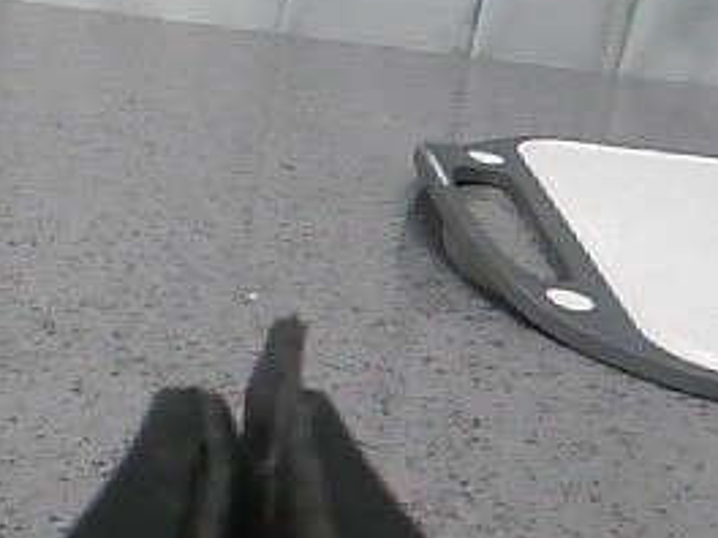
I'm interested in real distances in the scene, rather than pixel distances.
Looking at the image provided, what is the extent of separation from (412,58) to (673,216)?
26.4 cm

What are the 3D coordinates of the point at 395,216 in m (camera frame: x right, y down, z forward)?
(0.014, -0.021, 0.516)

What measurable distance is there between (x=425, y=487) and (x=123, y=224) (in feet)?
0.58

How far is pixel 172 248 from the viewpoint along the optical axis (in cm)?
45.1

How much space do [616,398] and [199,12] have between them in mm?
449

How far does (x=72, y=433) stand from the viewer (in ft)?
1.08

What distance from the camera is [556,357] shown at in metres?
0.42

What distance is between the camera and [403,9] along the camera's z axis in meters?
0.78

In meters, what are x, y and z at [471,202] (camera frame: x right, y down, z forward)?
(0.046, -0.027, 0.549)

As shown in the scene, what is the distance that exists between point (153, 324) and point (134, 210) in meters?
0.09

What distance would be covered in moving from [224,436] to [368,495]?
21 millimetres

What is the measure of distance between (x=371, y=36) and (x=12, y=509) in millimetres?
536

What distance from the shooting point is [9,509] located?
0.30m

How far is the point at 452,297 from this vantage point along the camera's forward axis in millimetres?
451

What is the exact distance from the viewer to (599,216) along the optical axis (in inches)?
21.24

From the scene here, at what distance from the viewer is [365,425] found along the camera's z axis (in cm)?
35.8

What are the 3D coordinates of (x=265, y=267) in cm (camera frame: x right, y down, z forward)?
(-3.2, 0.0, 44.9)

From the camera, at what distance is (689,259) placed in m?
0.51
